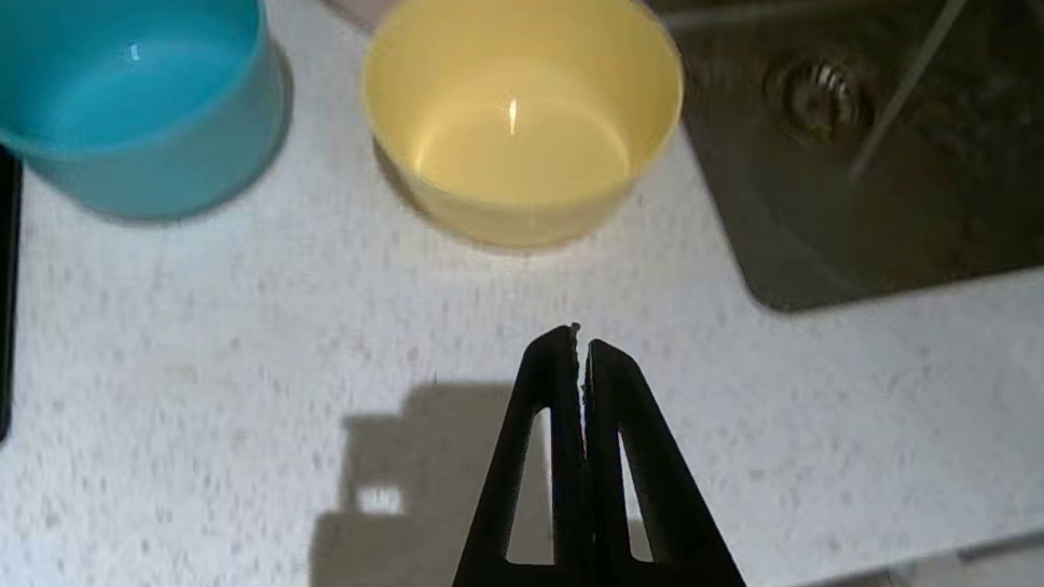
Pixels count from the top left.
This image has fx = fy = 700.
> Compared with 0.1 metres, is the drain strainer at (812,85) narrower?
yep
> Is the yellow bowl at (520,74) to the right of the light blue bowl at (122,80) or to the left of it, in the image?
right
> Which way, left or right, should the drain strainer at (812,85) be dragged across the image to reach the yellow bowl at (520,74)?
left
